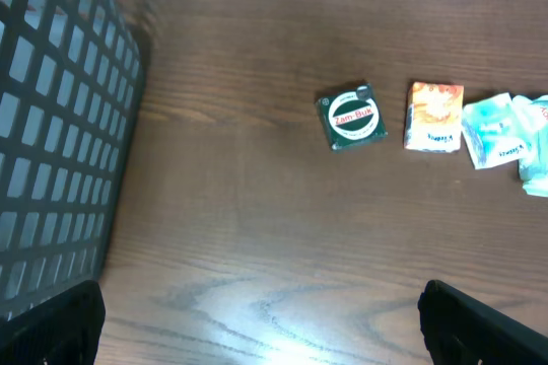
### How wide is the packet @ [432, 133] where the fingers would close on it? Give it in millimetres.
56 mm

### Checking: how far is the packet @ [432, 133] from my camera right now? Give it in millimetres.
361 mm

